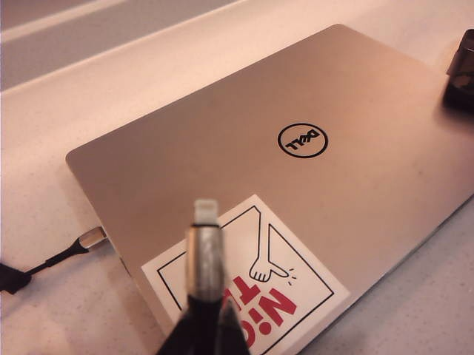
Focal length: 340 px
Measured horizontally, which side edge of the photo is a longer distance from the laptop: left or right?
left
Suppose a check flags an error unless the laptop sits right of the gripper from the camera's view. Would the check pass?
yes
